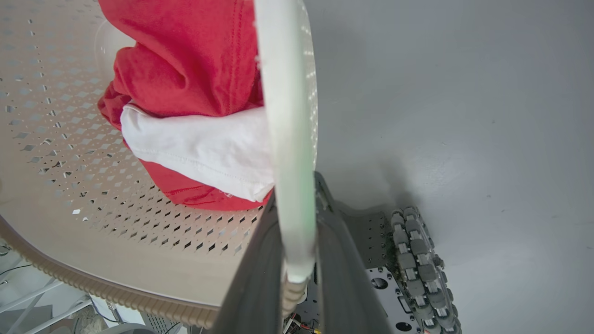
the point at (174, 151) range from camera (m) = 0.216
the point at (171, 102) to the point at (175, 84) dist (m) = 0.018
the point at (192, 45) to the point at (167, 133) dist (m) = 0.082
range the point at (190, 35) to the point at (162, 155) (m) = 0.112
